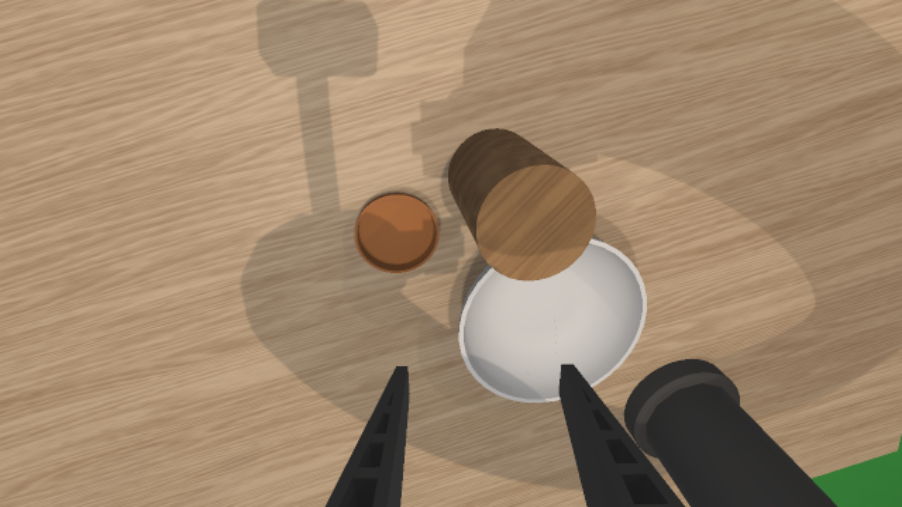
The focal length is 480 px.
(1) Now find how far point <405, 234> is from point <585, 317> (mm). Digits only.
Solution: 144
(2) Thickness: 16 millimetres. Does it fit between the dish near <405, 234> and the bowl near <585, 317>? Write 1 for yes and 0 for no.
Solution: 1
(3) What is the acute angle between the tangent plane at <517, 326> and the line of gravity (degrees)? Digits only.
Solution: 90
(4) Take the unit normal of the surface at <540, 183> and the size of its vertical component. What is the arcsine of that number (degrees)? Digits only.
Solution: 90
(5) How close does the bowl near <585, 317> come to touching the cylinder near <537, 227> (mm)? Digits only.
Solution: 8
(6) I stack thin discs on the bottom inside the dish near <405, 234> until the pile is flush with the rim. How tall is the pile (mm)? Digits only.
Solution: 8
